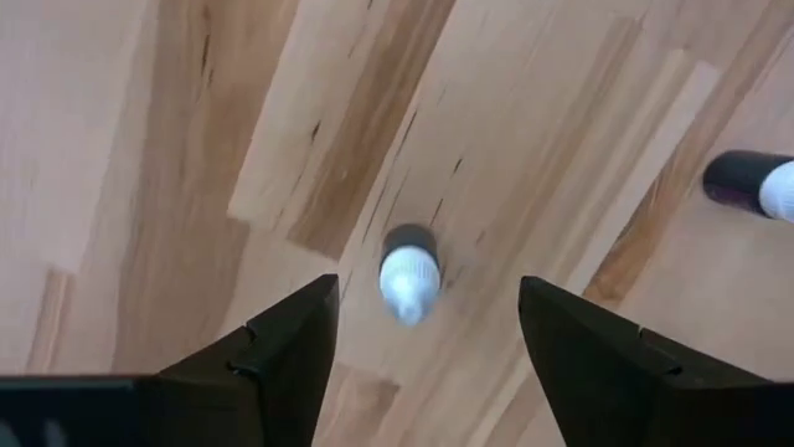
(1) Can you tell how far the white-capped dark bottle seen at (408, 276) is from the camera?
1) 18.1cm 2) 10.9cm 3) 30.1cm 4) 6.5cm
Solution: 2
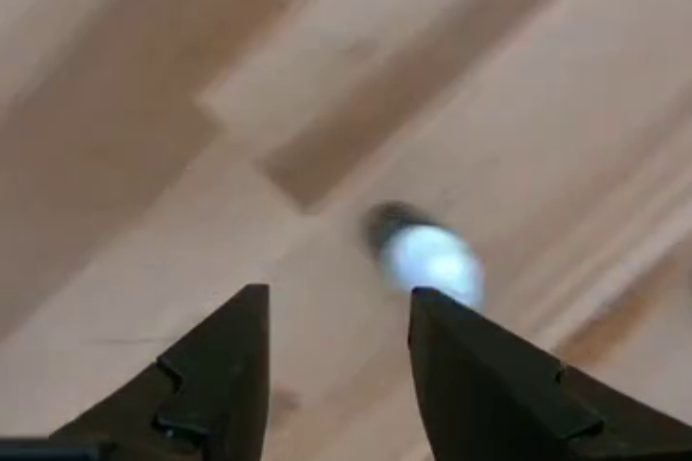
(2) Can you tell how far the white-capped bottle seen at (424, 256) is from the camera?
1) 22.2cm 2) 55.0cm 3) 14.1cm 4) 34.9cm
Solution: 3
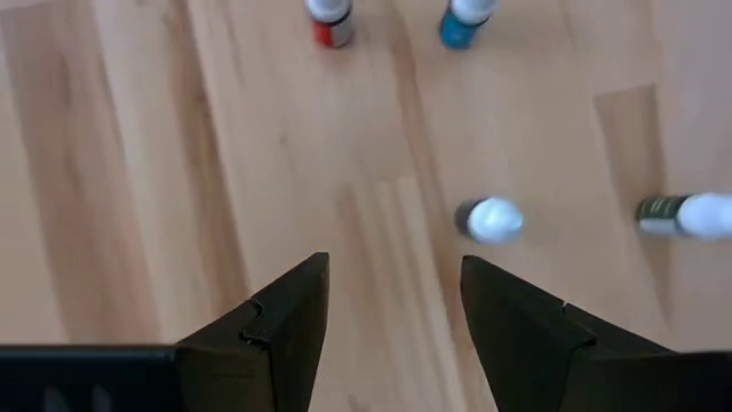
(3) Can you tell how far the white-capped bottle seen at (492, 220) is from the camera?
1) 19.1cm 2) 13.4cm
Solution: 2
